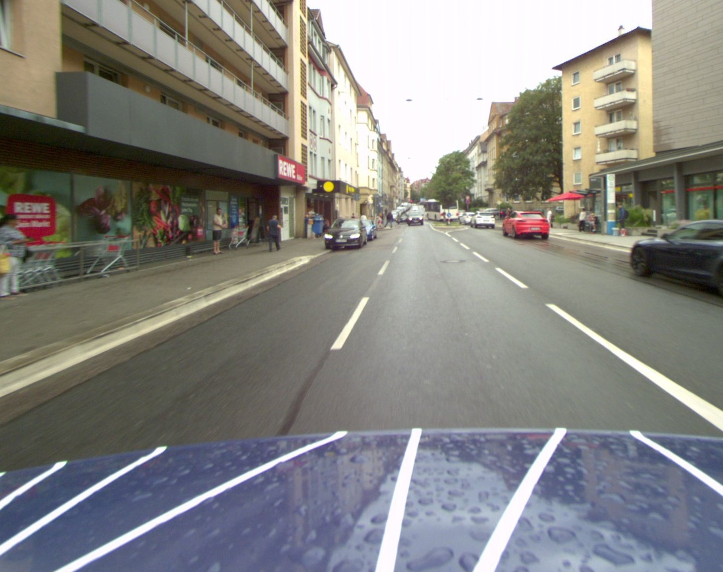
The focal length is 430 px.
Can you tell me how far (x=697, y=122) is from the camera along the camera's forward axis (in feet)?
71.8

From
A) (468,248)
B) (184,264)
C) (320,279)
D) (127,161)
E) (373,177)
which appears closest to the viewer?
(320,279)

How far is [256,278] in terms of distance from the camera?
37.9 ft

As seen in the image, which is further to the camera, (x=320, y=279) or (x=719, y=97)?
(x=719, y=97)

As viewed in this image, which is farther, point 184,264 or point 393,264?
point 184,264

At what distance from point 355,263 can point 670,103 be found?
23907 mm

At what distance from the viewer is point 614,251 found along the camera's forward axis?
16999 millimetres

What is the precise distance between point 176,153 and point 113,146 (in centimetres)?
245

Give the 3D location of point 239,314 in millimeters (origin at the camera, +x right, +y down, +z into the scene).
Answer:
(-2124, 443, 8243)

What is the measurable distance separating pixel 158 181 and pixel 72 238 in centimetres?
376

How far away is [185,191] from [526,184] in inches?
1692

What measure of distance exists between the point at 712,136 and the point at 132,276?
28946 millimetres

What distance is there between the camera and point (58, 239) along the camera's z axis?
11195 mm

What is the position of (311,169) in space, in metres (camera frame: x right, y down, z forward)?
(-3.35, -8.07, 29.23)

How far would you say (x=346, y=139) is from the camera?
4295 cm

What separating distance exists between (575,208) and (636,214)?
23.0 metres

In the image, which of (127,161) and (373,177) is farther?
(373,177)

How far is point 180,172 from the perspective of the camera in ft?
52.1

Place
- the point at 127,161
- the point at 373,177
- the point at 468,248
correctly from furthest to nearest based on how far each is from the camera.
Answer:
the point at 373,177 → the point at 468,248 → the point at 127,161

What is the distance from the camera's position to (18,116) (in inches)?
333

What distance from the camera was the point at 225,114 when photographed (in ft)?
60.1

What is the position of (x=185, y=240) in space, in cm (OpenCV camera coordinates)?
(-624, -175, 1637)

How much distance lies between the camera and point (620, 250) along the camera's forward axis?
16.6 metres
